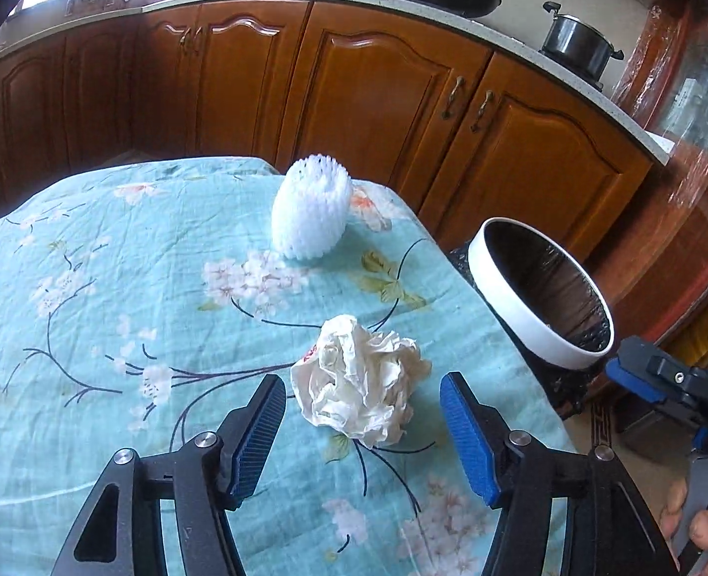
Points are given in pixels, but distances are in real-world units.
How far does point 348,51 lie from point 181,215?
2.112ft

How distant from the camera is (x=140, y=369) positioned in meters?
0.148

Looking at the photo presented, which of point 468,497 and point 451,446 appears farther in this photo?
point 451,446

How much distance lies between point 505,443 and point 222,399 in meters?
0.142

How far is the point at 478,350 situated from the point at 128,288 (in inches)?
10.55

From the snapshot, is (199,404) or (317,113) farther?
(317,113)

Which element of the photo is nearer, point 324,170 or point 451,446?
point 451,446

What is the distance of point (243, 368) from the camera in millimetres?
169

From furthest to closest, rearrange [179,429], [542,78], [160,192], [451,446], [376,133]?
[376,133] → [542,78] → [160,192] → [451,446] → [179,429]

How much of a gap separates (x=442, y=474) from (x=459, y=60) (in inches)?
28.94

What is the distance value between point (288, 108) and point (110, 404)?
0.861m

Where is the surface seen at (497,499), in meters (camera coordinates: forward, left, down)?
(0.058, -0.036, 0.053)

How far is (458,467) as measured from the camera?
0.511 ft

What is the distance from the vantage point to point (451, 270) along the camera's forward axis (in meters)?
0.282

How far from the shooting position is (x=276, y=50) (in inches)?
25.86

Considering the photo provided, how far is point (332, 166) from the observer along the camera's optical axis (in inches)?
9.46

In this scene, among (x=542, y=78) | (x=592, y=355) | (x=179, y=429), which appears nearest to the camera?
(x=179, y=429)

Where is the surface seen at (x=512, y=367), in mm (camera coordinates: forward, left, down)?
(218, -126, 62)

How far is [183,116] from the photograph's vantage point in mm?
918

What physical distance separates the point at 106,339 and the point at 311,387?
141 millimetres

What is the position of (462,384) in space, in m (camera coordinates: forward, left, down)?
(0.103, -0.039, 0.035)

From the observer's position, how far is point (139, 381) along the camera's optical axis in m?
0.142

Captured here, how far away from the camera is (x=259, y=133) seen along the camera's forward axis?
0.851 m
